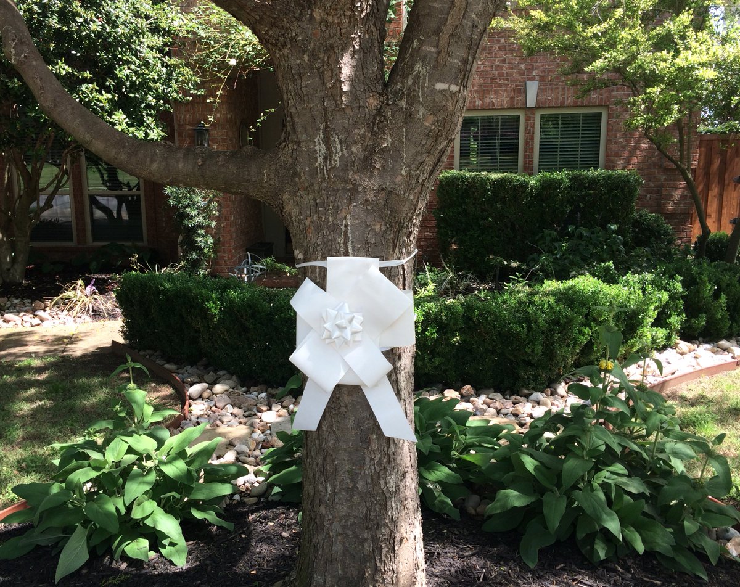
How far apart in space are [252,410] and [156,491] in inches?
83.9

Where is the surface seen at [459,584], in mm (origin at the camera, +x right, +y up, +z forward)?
(326, -1067, 2352)

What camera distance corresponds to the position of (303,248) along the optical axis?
2.18m

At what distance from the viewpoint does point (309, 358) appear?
2.11 metres

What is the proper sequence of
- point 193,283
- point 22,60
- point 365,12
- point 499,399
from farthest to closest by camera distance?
1. point 193,283
2. point 499,399
3. point 22,60
4. point 365,12

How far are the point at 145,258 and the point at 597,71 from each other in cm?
698

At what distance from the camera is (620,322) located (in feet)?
17.1

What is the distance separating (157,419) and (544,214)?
6.70 m

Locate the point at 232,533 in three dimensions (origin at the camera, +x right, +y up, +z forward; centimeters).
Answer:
(-58, -102, 273)

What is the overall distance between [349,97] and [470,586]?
177 centimetres

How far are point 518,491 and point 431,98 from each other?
1.56 meters

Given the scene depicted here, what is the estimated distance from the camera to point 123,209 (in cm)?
1078

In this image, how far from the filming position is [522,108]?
30.6 feet

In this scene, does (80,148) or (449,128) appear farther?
(80,148)

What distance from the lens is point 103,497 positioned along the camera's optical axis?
2.48 meters

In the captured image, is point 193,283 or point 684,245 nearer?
point 193,283

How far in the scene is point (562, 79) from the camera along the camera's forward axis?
9016mm

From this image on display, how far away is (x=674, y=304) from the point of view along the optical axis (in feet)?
19.5

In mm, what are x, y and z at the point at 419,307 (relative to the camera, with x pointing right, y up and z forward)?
(382, -113, 5000)

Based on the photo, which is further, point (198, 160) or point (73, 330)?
point (73, 330)

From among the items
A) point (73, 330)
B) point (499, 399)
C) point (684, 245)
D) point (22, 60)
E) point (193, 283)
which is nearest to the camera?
point (22, 60)

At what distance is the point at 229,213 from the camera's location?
9148 millimetres

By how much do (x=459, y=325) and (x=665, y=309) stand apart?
2297mm
